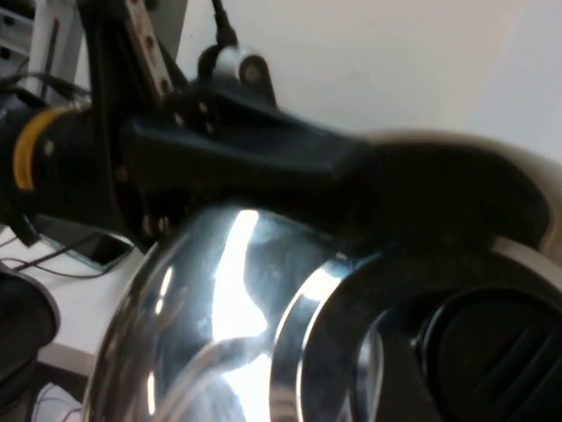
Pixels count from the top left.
Q1. How far does the camera sit from the surface at 509,38?
[A] 92.6 cm [B] 54.0 cm
A1. [B]

Q2. Distance of the surface at 560,111 from the lens?
[A] 262.8 cm [B] 54.4 cm [C] 119.6 cm
A2. [B]

Q3. Give the depth of the surface at 444,100 relative to the camera.
[A] 57.9 cm [B] 238.4 cm [C] 117.5 cm
A3. [A]

Q4. Which of the surface at 451,101 and the surface at 98,266 is the camera farther from?
[A] the surface at 451,101 [B] the surface at 98,266
A4. [B]

Q5. Estimate depth: the surface at 75,267.
[A] 117.6 cm [B] 68.8 cm
A5. [B]

Q6. How far is it from the surface at 434,98 over to the surface at 509,38?
[A] 9.1 cm [B] 21.3 cm [C] 6.0 cm [D] 13.9 cm
A6. [A]

Q7. Tell me the distance from the viewpoint to the surface at 434,98.
[A] 93.5 cm [B] 58.1 cm [C] 36.1 cm [D] 22.5 cm
A7. [B]

